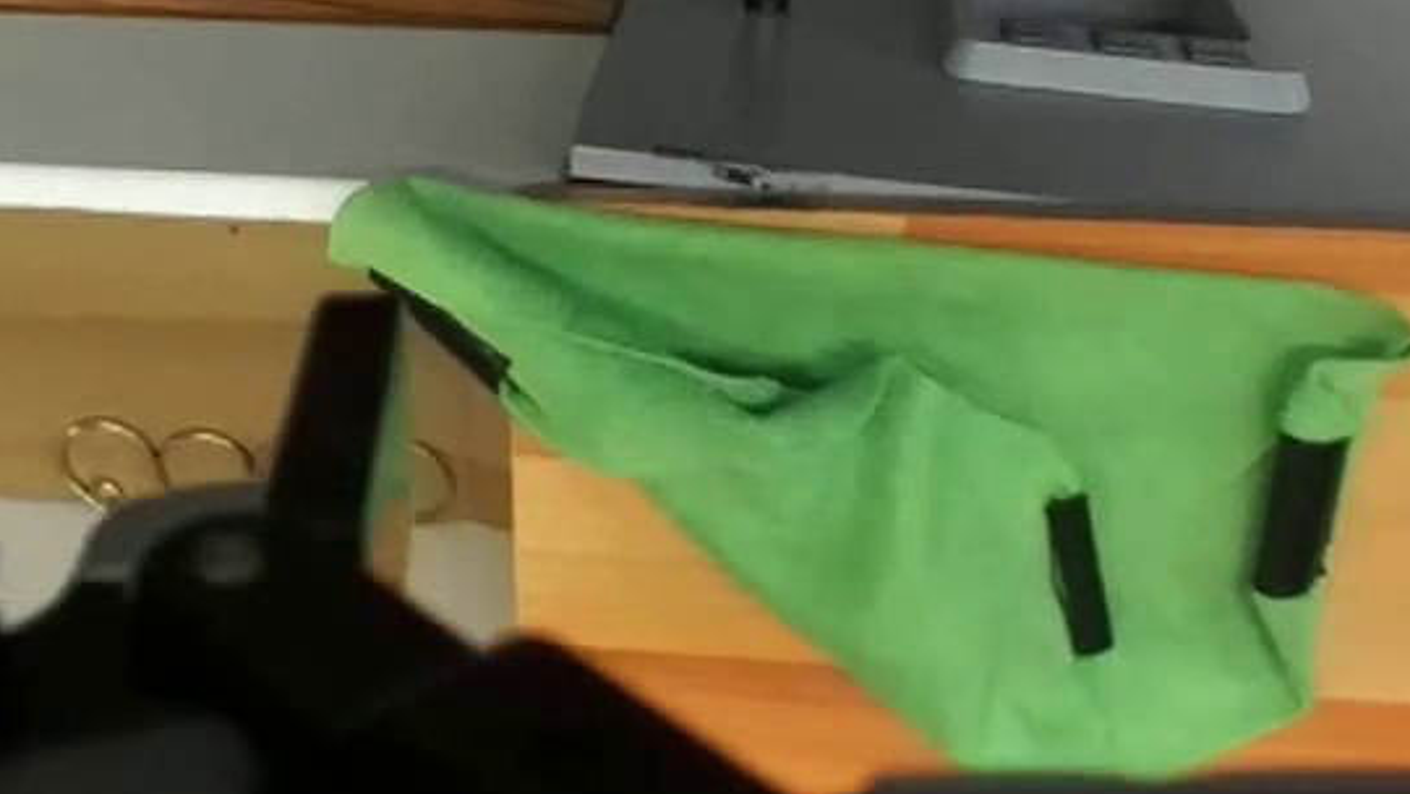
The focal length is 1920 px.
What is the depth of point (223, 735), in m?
0.105
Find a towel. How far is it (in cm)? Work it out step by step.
Location: (836, 406)
Opposite edges: (834, 661), (884, 238)
Apparent size = √((884 - 834)² + (661 - 238)²) = 426 px
Actual size ≈ 11.0 cm
Depth = focal length · actual size / apparent size = 1920 · 11.0 / 426 = 49.6 cm
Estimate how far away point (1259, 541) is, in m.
0.493
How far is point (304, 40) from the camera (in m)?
0.668
